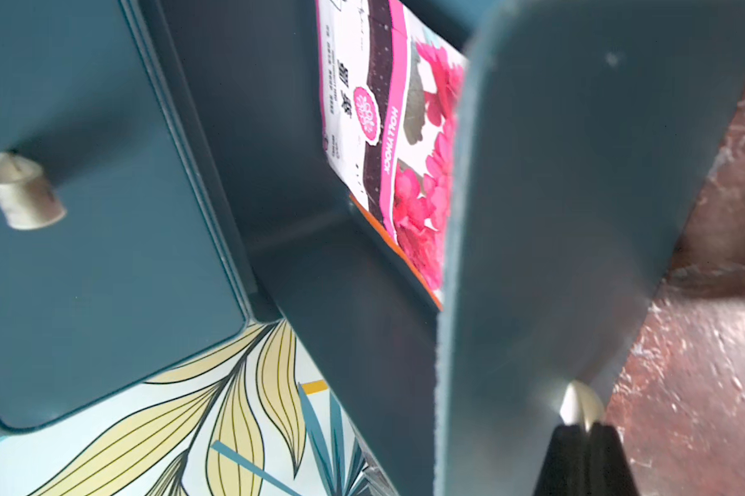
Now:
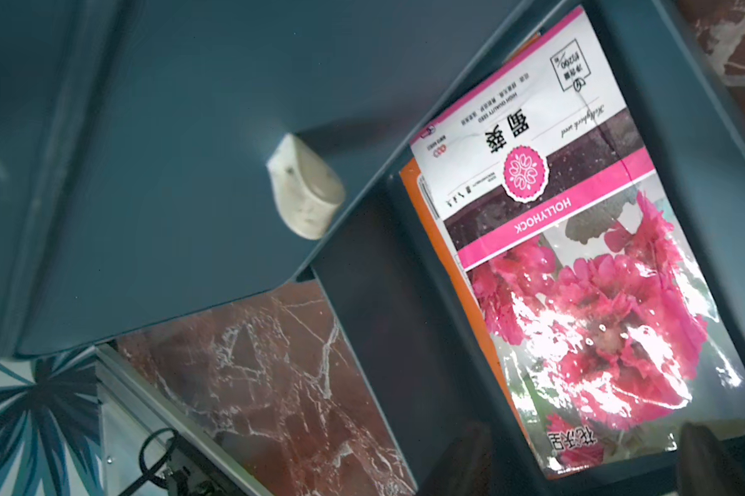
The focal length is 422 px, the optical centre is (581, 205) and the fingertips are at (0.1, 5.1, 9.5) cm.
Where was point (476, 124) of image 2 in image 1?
[336, 105]
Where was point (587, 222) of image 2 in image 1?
[412, 116]
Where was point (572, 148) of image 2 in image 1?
[372, 57]
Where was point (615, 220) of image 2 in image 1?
[423, 92]
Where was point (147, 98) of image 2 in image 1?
out of view
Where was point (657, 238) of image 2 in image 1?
[448, 76]
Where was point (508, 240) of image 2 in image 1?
[388, 186]
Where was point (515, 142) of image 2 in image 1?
[351, 92]
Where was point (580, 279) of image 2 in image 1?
[437, 179]
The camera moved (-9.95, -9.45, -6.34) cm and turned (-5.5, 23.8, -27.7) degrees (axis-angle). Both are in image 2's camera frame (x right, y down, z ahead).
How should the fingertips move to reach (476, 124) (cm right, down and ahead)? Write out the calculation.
In image 1: (336, 105)
Lens distortion: small
With the camera's turn undone = (336, 105) rotated by (5.5, -23.8, 27.7) degrees = (132, -198)
Parallax in x = 132 - 476 = -344 px
Pixels from centre = 132 - 581 = -449 px
Depth = (focal length × move right - pixels from centre × move ahead) / parallax = (422 × (-9.95) - (-449) × (-6.34)) / (-344) = (-4198.9 - 2846.66) / (-344) = -7045.56 / (-344) = 20.5 cm
Right of the camera ≈ -5.1 cm
Down from the camera ≈ -3.7 cm
Offset = (right, down, depth) - fingertips = (-5.1, -3.7, 20.5) - (0.1, 5.1, 9.5) = (-5.2, -8.8, 11.0) cm
Between the fingers? no
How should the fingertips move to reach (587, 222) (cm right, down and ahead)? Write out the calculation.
In image 1: (412, 116)
Lens distortion: small
With the camera's turn undone = (412, 116) rotated by (5.5, -23.8, 27.7) degrees = (250, -102)
Parallax in x = 250 - 587 = -337 px
Pixels from centre = 250 - 581 = -331 px
Depth = (focal length × move right - pixels from centre × move ahead) / parallax = (422 × (-9.95) - (-331) × (-6.34)) / (-337) = (-4198.9 - 2098.54) / (-337) = -6297.44 / (-337) = 18.7 cm
Right of the camera = (x - centre x) × depth / focal length = (587 - 581) × 18.7 / 422 = 0.3 cm
Down from the camera = (y - centre y) × depth / focal length = (222 - 205) × 18.7 / 422 = 0.8 cm
Offset = (right, down, depth) - fingertips = (0.3, 0.8, 18.7) - (0.1, 5.1, 9.5) = (0.2, -4.3, 9.2) cm
Between the fingers? no
